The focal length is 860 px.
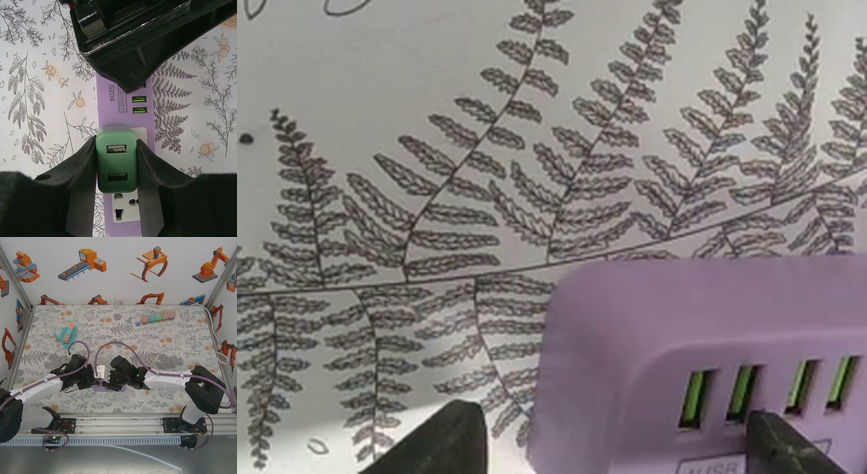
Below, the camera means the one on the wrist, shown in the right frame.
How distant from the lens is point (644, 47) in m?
0.146

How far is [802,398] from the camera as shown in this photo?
149mm

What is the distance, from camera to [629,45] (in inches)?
5.68

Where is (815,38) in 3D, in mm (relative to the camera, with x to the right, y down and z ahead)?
(48, -36, 158)

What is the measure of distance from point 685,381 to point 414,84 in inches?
2.46

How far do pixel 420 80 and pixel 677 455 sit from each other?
0.073 meters

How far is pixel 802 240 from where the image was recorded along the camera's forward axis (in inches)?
6.92

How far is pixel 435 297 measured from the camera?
0.148m

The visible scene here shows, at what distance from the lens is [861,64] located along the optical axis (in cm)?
16.4

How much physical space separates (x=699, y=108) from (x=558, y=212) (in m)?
0.031

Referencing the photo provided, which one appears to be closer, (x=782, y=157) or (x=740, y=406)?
(x=740, y=406)

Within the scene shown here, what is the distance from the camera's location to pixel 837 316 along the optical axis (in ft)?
0.490

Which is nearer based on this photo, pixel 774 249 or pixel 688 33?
pixel 688 33

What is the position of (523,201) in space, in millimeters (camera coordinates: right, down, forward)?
(-5, -6, 148)

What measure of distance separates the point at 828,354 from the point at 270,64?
0.100 meters

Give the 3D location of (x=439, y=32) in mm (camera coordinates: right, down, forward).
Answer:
(-16, -30, 132)

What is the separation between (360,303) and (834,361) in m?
0.082

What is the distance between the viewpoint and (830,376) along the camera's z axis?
147mm

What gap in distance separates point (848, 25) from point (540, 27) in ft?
0.200

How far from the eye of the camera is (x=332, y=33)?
4.97 inches

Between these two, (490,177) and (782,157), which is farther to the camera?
(782,157)
